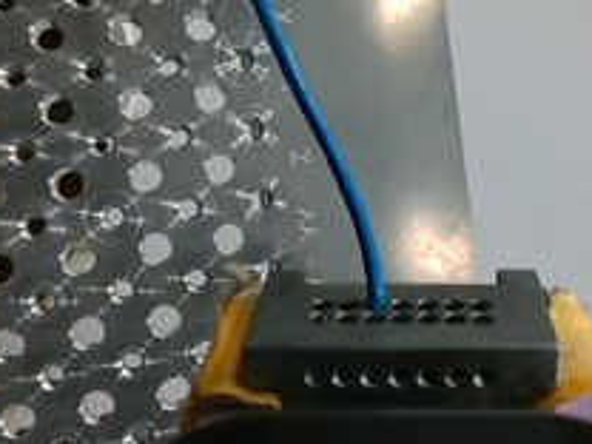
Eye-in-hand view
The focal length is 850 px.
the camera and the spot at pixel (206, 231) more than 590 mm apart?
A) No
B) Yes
A)
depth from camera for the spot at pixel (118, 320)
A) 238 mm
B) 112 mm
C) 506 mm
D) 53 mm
A)
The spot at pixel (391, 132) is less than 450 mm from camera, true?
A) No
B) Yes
B)
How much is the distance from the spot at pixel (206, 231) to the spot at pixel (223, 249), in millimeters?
7 mm
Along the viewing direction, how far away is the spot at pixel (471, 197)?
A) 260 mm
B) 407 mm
A)
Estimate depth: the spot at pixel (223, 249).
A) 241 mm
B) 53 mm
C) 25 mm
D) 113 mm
A)
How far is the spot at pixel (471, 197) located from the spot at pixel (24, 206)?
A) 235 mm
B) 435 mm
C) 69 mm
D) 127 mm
D)
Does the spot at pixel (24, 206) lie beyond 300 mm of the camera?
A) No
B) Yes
A)
